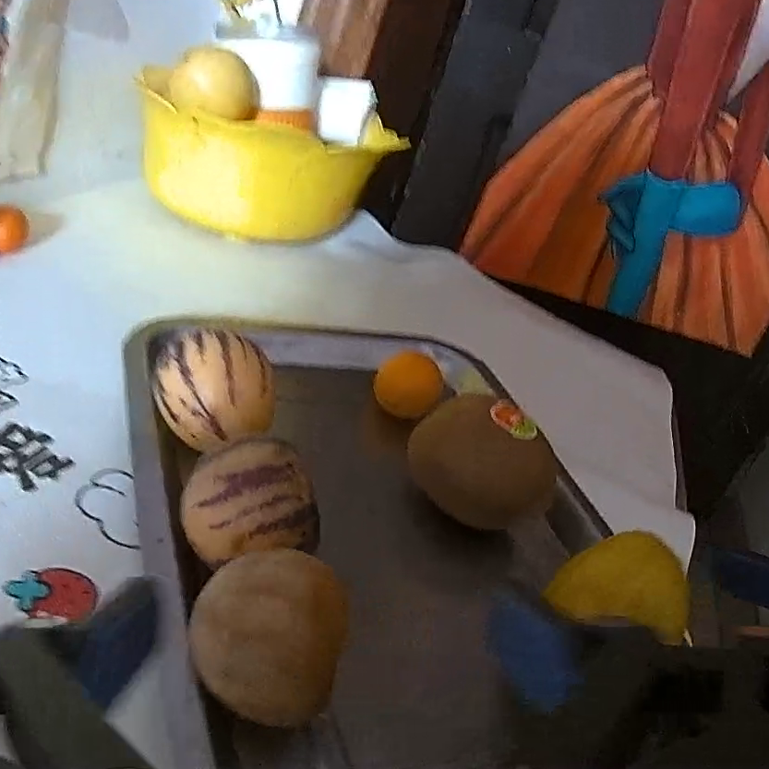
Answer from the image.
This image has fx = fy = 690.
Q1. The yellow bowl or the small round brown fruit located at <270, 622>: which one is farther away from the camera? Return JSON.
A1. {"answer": "yellow bowl"}

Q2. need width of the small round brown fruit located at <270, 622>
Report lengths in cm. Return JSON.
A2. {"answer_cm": 4.1}

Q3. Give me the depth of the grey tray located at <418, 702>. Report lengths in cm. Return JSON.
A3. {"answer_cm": 21.2}

